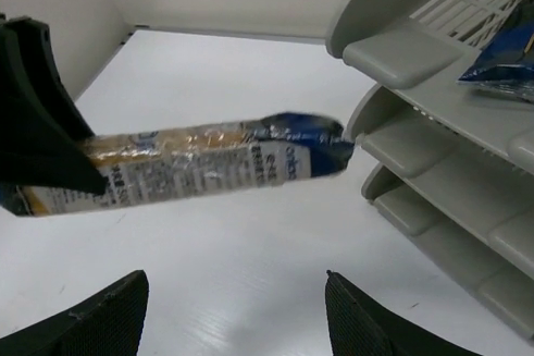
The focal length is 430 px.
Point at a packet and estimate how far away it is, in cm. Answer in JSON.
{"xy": [173, 163], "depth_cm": 31.6}
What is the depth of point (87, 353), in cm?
9.5
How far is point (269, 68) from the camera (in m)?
0.72
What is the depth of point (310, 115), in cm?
32.2
